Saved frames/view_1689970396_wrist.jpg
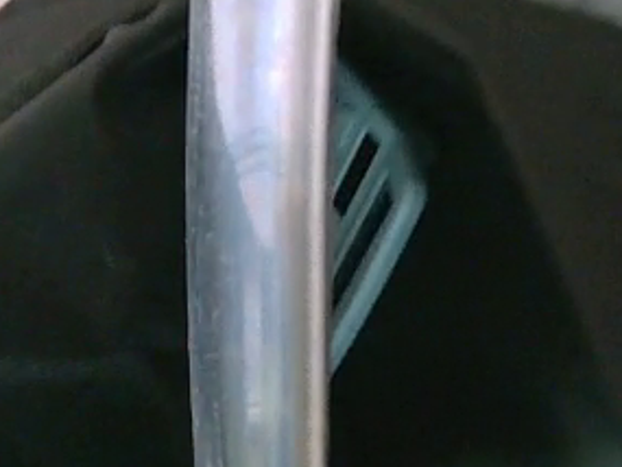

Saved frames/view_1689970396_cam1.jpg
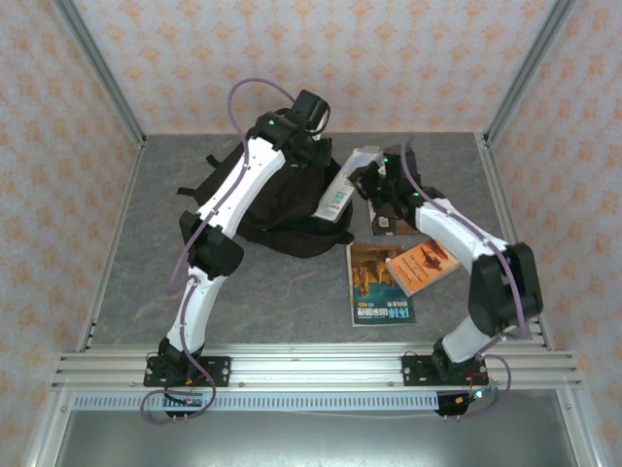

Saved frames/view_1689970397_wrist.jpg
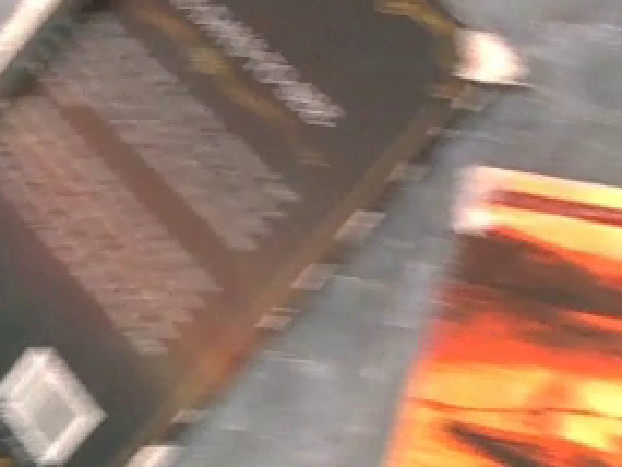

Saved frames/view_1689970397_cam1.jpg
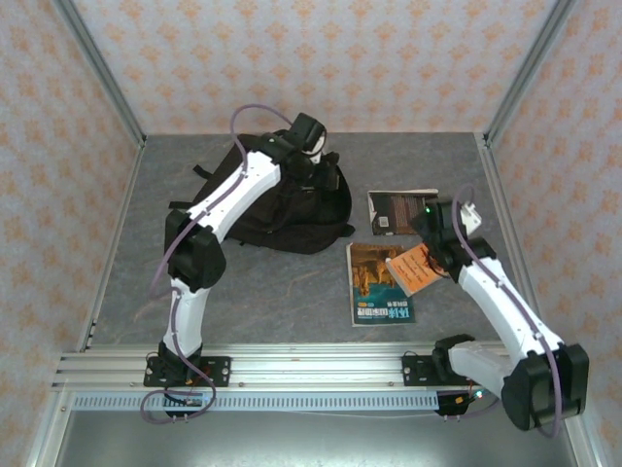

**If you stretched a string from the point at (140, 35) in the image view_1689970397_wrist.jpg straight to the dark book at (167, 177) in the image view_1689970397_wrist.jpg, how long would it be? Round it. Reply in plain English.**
The 3D distance between the point at (140, 35) in the image view_1689970397_wrist.jpg and the dark book at (167, 177) in the image view_1689970397_wrist.jpg comes to 5 centimeters.

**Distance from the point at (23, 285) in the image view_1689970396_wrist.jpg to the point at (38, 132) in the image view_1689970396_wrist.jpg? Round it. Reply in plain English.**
The direct distance between the point at (38, 132) in the image view_1689970396_wrist.jpg and the point at (23, 285) in the image view_1689970396_wrist.jpg works out to 3 centimeters.

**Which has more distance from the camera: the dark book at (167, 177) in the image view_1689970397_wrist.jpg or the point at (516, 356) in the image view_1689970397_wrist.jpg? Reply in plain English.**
Seen from the camera, of the point at (516, 356) in the image view_1689970397_wrist.jpg and the dark book at (167, 177) in the image view_1689970397_wrist.jpg the further one is the dark book at (167, 177) in the image view_1689970397_wrist.jpg.

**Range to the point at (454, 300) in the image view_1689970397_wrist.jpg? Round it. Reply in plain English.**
Measured from the camera, the point at (454, 300) in the image view_1689970397_wrist.jpg is 21 centimeters away.

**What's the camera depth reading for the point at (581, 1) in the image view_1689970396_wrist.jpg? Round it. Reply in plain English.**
Looking through the camera, the point at (581, 1) in the image view_1689970396_wrist.jpg is about 28 centimeters away.

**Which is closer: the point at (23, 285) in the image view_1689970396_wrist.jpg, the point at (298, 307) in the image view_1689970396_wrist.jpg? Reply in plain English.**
Checking the point at (23, 285) in the image view_1689970396_wrist.jpg against the point at (298, 307) in the image view_1689970396_wrist.jpg, the one with less depth is the point at (298, 307) in the image view_1689970396_wrist.jpg.

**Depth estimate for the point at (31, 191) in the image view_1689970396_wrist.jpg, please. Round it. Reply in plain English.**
The point at (31, 191) in the image view_1689970396_wrist.jpg sits 16 centimeters from the camera.

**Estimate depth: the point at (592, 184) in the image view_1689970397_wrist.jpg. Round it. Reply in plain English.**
Measured from the camera, the point at (592, 184) in the image view_1689970397_wrist.jpg is 23 centimeters away.

